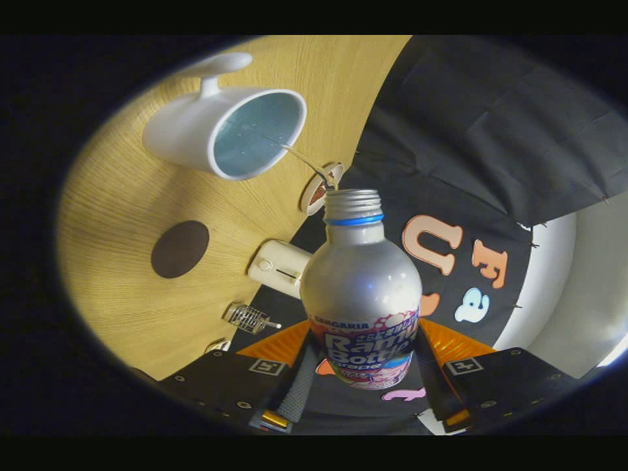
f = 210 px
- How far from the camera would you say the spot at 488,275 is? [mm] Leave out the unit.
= 767
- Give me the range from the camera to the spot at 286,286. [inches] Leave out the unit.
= 20.0
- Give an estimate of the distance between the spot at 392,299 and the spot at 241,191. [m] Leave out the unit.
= 0.292
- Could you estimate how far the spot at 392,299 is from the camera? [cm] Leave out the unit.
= 8.7
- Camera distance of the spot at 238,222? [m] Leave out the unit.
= 0.359
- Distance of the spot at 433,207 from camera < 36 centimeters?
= No.
